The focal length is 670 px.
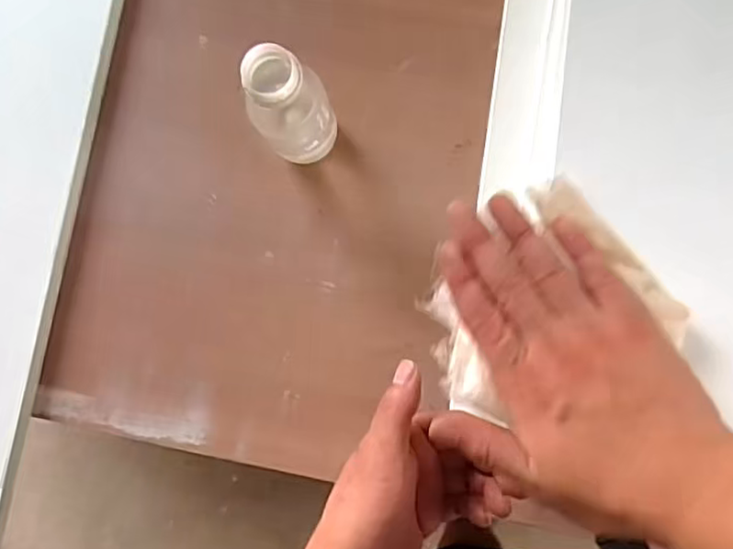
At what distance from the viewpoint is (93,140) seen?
605 mm

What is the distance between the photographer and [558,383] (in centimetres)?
32.9

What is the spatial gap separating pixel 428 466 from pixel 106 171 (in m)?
0.404

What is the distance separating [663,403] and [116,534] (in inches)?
53.41

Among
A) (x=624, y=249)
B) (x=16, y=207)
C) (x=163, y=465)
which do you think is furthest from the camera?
(x=163, y=465)

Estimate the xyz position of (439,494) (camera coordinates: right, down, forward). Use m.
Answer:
(0.046, 0.137, 0.415)

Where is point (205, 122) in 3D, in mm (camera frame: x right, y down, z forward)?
(-145, -137, 598)

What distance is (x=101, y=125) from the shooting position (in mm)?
605

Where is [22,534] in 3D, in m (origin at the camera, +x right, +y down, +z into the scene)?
(-0.712, 0.539, 1.377)

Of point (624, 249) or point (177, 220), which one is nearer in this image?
point (624, 249)

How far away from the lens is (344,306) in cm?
58.4

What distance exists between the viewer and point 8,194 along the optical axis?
1.093 meters

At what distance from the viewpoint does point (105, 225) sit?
1.985 feet

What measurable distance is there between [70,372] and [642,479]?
49.5 cm

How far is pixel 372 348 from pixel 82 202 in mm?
294

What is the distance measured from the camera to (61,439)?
1321mm

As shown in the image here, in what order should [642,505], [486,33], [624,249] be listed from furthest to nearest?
[486,33], [624,249], [642,505]

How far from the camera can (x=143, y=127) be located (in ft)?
1.982

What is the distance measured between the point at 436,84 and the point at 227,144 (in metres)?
0.193

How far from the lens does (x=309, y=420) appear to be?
1.901 ft

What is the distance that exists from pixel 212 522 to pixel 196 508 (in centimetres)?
5.0

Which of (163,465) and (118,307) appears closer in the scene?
(118,307)
